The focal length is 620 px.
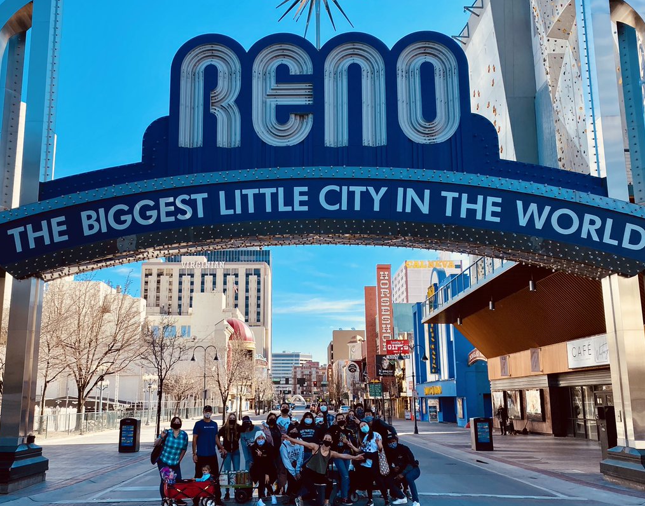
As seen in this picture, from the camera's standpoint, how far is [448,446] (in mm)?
27534

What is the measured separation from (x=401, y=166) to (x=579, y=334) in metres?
16.7

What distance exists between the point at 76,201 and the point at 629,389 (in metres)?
13.1

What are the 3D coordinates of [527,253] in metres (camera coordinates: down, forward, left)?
(0.02, 14.67, -4.87)

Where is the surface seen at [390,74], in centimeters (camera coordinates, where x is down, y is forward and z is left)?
(-445, 1554, -170)

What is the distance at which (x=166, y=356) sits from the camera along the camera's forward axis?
232ft

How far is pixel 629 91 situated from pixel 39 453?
55.4 feet

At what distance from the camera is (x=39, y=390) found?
2085 inches

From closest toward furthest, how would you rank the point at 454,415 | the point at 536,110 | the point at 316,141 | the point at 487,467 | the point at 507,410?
1. the point at 316,141
2. the point at 487,467
3. the point at 536,110
4. the point at 507,410
5. the point at 454,415

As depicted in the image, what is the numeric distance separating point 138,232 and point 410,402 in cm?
6085

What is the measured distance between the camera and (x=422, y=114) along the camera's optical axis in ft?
50.8

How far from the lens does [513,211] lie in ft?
45.5

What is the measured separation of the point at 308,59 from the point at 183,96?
3.23m

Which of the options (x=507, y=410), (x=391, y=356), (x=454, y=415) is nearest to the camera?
(x=507, y=410)

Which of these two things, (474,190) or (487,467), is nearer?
(474,190)

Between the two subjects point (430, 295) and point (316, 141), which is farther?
point (430, 295)

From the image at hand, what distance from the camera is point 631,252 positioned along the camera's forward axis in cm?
1371

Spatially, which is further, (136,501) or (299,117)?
(299,117)

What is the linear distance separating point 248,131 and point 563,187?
7768 mm

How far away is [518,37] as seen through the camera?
30.3 m

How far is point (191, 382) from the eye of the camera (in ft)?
229

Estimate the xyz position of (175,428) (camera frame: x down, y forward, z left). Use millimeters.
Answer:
(3251, 11459, 2725)

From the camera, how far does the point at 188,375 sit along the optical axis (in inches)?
2794
